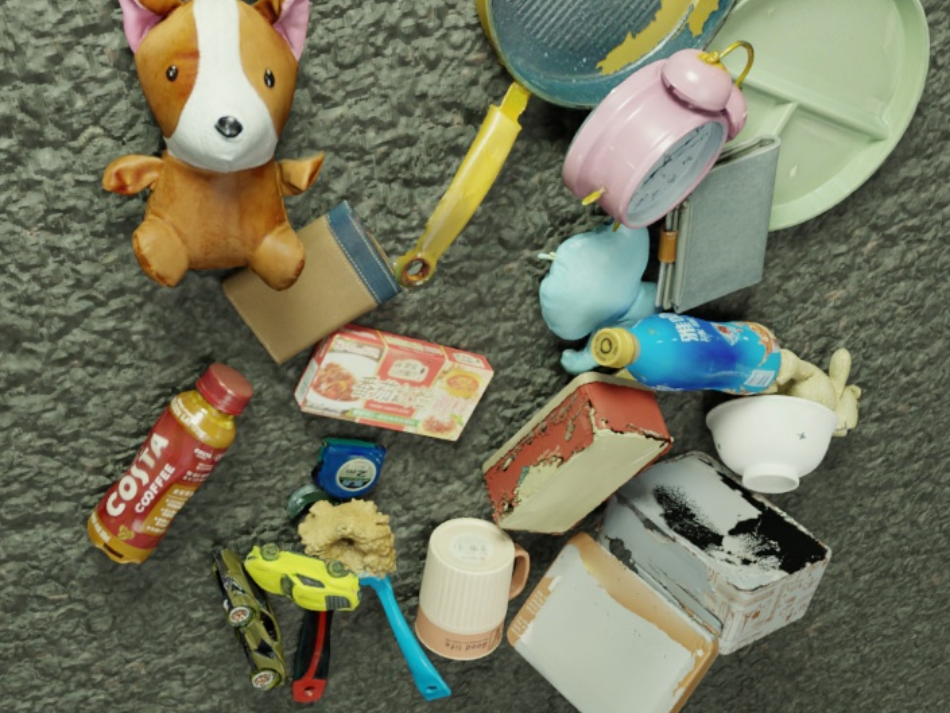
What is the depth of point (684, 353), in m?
1.004
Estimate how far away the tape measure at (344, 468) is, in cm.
105.0
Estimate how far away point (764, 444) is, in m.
1.113
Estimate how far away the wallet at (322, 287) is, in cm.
93.0
